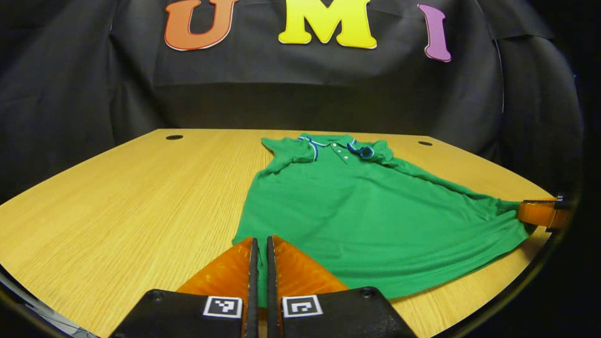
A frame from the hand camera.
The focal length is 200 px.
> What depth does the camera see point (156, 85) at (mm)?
Somewhere near 505 millimeters.
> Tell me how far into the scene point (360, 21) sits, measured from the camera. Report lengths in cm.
The camera is 51.9 centimeters from point (360, 21).
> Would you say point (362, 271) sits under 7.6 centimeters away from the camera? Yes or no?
no
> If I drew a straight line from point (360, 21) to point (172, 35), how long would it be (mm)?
Just about 698 millimeters.
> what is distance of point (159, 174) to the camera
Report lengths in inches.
Roughly 11.1 inches.
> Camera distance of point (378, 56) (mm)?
The camera is 583 millimeters from point (378, 56).
